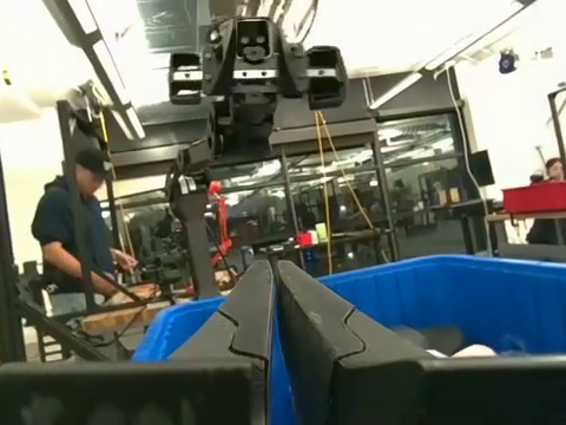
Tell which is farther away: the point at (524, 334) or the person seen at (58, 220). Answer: the person seen at (58, 220)
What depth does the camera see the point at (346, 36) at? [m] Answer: 3.872 m
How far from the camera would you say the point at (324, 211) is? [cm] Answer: 485.4 cm
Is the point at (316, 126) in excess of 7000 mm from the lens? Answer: no
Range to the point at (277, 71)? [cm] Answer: 39.9 cm
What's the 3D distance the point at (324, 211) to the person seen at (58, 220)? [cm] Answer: 338.8 cm
